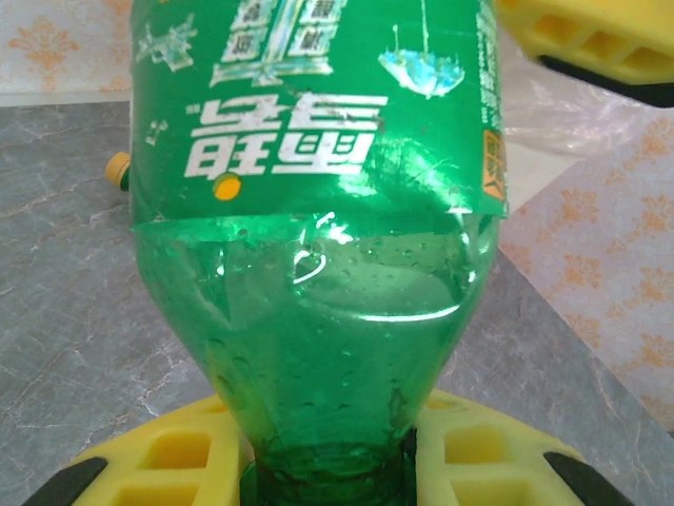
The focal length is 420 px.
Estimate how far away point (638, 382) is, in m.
0.57
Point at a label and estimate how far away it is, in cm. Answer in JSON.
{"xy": [277, 105], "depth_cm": 5.2}
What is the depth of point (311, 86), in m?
0.05
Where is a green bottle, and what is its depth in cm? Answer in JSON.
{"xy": [317, 183], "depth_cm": 5.2}
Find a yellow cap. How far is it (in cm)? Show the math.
Pixel: (118, 166)
Opposite edges: (110, 180), (124, 153)
Size in the image = √((124 - 110)² + (180 - 153)²) = 30 px
Physical size ≈ 2.7 cm
Distance = focal length · physical size / size in the image = 420 · 2.7 / 30 = 37.8 cm
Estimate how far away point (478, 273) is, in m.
0.06
